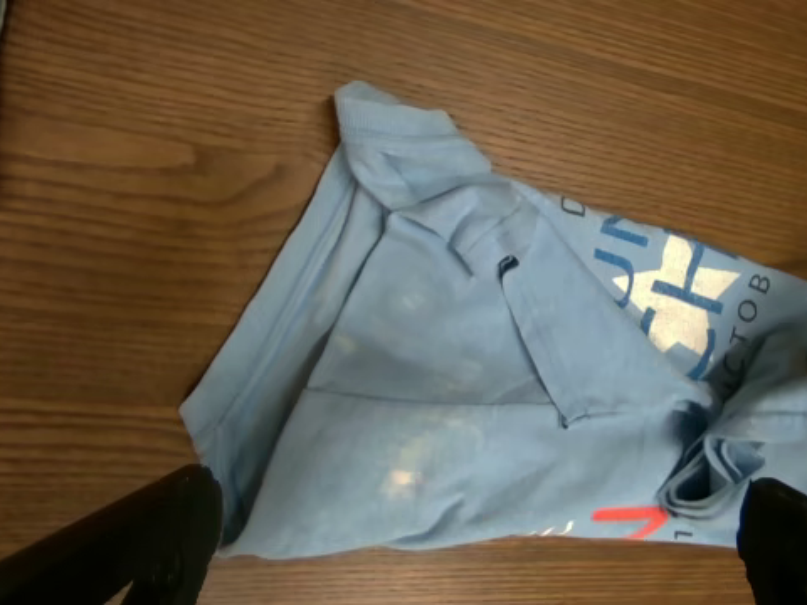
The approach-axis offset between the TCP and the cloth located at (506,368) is 17 cm.
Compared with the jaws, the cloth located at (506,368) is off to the right.
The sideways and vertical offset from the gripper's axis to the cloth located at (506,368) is 1 cm right and 9 cm down.
